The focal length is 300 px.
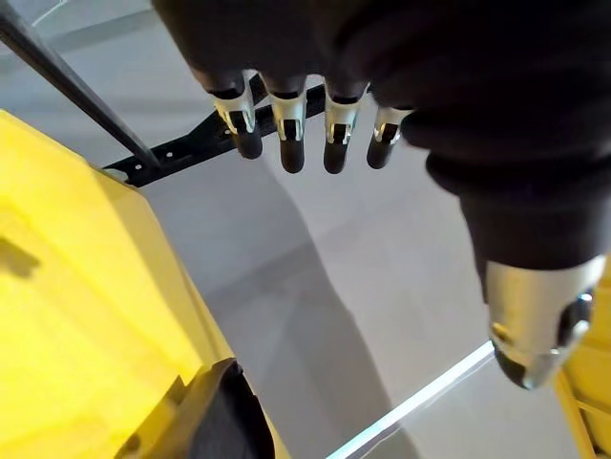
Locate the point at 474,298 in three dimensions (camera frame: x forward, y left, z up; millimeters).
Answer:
(841, -455, -148)

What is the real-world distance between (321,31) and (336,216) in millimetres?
727

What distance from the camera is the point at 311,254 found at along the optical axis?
2.519 feet

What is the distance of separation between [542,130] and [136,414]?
20.9cm

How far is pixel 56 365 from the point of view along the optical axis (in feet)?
0.432

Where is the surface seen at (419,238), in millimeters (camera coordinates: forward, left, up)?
(815, -294, 20)

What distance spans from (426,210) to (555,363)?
0.792 metres

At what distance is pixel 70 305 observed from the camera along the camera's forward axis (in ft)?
0.513

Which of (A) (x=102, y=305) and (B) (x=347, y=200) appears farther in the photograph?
(B) (x=347, y=200)

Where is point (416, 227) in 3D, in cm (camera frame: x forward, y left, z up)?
(81.4, -28.5, 5.1)

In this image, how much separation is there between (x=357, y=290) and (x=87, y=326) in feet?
2.218

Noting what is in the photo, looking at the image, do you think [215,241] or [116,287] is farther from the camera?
[215,241]

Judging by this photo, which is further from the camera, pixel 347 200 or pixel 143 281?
pixel 347 200

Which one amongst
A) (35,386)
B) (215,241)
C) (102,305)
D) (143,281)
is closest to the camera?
(35,386)

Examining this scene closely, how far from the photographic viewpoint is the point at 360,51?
52mm

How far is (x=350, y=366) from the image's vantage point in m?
0.787

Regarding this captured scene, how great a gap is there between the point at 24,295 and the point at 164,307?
0.504 ft

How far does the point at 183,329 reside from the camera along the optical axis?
0.300 metres

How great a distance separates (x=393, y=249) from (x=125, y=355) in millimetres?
708

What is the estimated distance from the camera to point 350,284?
30.94 inches

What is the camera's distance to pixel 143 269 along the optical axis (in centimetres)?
27.5

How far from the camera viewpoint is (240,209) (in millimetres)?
737

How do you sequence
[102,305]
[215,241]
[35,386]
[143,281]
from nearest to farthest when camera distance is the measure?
[35,386] < [102,305] < [143,281] < [215,241]
